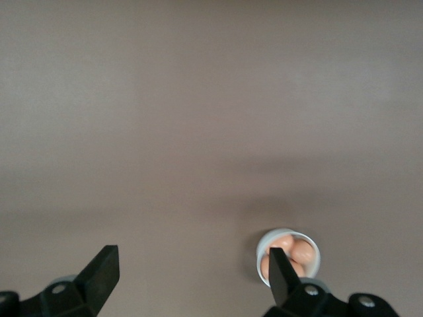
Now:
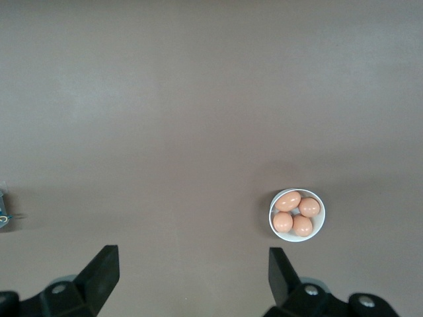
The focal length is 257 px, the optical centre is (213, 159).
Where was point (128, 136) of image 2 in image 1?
[94, 155]
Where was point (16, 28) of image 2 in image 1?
out of view
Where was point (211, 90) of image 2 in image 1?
[201, 110]
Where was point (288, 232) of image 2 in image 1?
hidden
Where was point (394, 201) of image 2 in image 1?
[386, 246]
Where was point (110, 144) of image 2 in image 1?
[68, 163]
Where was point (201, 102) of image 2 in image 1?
[188, 122]
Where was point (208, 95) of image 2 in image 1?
[198, 115]
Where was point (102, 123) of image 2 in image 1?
[60, 136]
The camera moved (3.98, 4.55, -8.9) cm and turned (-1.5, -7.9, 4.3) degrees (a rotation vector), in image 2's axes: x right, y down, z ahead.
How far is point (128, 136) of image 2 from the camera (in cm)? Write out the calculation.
Match in image 1: (94, 155)
Lens distortion: small
With the camera's turn undone = (94, 155) rotated by (1.5, 7.9, -4.3) degrees = (134, 156)
Parallax in y = 156 − 136 = 20 px
Pixels from centre = 156 − 159 = -3 px
Depth = (focal length × move down − pixels from centre × move ahead) / parallax = (257 × 4.55 − (-3) × (-8.9)) / 20 = (1169.35 − 26.7) / 20 = 1142.65 / 20 = 57.1 cm
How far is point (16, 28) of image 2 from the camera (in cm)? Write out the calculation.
Match in image 1: out of view, so can't triangulate
Estimated depth ≈ 52.5 cm
